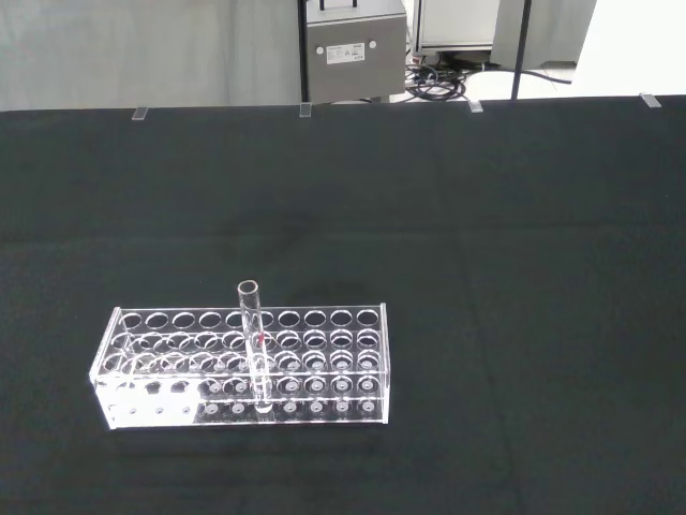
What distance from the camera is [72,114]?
1040mm

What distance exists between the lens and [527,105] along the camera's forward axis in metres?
1.052

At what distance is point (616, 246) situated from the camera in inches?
30.81

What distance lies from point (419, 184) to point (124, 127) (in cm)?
46.6

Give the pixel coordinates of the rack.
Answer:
[248,366]

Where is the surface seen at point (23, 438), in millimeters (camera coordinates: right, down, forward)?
(-285, 159, 584)

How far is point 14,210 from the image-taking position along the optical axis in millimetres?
843

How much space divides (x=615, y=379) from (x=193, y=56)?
1.426 meters

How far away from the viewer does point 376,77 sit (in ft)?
6.775

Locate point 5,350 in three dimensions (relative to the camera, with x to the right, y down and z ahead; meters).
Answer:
(-0.341, 0.092, 0.663)

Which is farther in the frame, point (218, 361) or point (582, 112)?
point (582, 112)

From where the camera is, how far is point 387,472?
21.81 inches

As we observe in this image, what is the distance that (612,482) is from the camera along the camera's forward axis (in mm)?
547

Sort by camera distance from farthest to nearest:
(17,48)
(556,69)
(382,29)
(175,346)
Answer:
(556,69)
(382,29)
(17,48)
(175,346)

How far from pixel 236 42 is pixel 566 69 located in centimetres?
140.5

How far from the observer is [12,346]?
668 millimetres

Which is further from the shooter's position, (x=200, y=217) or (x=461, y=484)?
(x=200, y=217)

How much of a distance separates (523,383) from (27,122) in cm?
83.6
